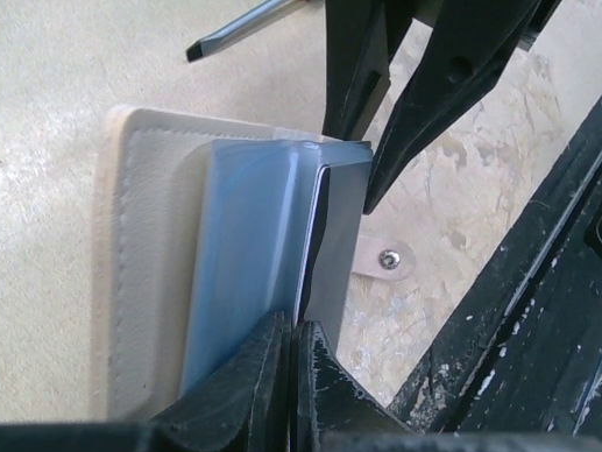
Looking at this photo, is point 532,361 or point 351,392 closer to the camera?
point 351,392

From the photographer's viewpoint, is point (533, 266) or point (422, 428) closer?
point (422, 428)

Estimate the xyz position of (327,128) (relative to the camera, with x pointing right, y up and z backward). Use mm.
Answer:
(10, 36, -185)

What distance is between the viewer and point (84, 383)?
0.179 metres

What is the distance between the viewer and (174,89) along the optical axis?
0.246 meters

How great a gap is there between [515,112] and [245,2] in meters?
0.220

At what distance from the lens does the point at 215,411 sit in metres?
0.078

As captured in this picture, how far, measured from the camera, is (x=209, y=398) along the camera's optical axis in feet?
0.275

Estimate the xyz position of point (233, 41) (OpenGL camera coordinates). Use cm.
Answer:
(-3.6, 9.9, -27.5)

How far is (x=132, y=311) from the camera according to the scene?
0.119 m

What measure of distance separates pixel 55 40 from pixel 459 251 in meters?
0.235

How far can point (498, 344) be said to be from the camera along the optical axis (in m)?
0.280

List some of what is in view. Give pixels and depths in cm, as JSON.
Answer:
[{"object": "screwdriver", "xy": [250, 15], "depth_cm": 27.7}, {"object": "grey credit card", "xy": [340, 237], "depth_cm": 17.0}]

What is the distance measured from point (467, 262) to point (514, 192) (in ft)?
0.269

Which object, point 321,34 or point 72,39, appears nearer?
point 72,39

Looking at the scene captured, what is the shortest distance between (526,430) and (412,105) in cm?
19.6

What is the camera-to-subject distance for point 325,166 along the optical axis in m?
0.149

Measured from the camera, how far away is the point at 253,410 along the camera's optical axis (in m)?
0.079
